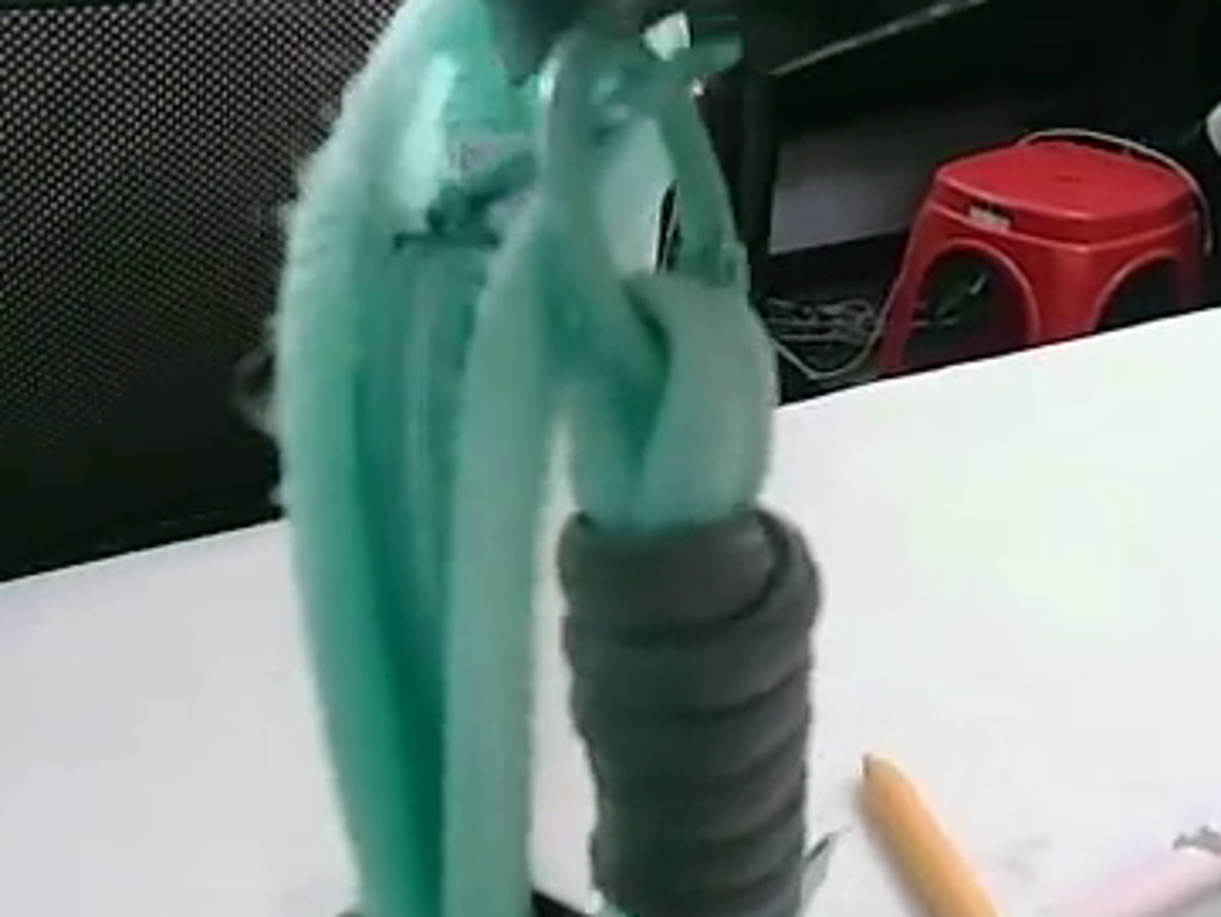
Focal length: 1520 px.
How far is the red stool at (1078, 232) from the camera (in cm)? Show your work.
Physical span ≈ 36.4 cm
Opposite edges: (902, 267), (1201, 209)
Span in pixels = √((1201 − 902)² + (267 − 209)²) = 305 px
Distance = focal length × physical span ÷ span in pixels = 1520 × 36.4 ÷ 305 = 181.4 cm
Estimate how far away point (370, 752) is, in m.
0.11
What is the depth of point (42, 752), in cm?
40.4
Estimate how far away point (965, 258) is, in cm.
195.4
